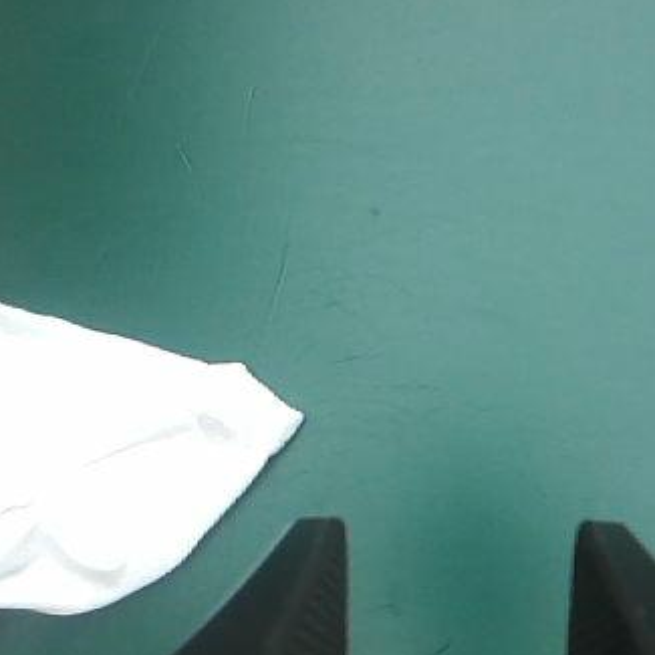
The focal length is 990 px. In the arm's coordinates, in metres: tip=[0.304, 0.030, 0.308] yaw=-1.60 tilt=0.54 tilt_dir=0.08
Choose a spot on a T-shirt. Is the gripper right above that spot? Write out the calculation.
T-shirt: pixel (27, 476)
Going straight down, the gripper lands at: (487, 536)
Gap right in the image: about -0.161 m
Gap up in the image: about 0.017 m
Image right, in the arm's axes = (cos(yaw), sin(yaw)) = (cos(-1.60), sin(-1.60)) = (-0.029, -1.000)
Image up, in the arm's axes = (-sin(yaw), cos(yaw)) = (1.000, -0.029)
Move = gap right * image right + gap up * image up = -0.161 * (-0.029, -1.000) + 0.017 * (1.000, -0.029) = (0.022, 0.161) m
New position = tip + move = (0.304, 0.030) + (0.022, 0.161) = (0.326, 0.191) m
Distance to move = sqrt(0.022^2 + 0.161^2) = 0.162 m
Lined up (within 0.02 m)? 0.162 >= 0.02, so no
